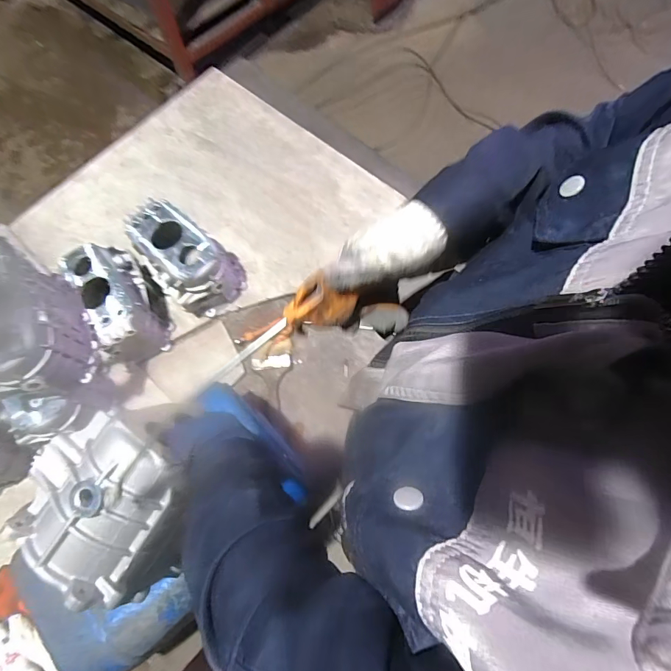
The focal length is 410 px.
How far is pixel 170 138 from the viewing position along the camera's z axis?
4.229 ft

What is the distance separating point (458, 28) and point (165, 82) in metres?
1.472

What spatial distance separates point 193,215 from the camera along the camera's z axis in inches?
45.61

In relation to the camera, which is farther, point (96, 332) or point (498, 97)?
point (498, 97)

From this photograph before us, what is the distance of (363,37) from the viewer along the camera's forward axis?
196.0 centimetres

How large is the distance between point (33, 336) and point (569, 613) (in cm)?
83.7

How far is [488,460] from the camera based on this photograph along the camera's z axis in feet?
0.575

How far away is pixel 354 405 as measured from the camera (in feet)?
1.347

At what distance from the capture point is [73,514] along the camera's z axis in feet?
1.363

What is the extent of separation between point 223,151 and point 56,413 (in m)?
0.856

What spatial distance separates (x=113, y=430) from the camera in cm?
44.4

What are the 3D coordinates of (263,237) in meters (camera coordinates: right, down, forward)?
(-0.194, -0.263, 1.110)

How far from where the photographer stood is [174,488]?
0.444 metres

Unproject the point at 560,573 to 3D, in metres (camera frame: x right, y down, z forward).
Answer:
(0.074, 0.078, 0.136)

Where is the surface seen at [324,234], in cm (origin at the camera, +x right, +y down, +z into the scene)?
(-3.0, -27.1, 110.7)

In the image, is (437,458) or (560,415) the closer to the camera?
(560,415)

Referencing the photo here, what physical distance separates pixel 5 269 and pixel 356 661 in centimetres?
88.8

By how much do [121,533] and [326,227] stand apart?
0.865 meters

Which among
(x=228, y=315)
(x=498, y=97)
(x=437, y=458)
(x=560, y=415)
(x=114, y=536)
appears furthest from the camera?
(x=498, y=97)

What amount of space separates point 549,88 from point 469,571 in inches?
88.25

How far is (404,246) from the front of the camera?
1.060 ft

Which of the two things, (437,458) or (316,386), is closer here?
(437,458)

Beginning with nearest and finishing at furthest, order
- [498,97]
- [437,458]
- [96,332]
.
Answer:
[437,458]
[96,332]
[498,97]
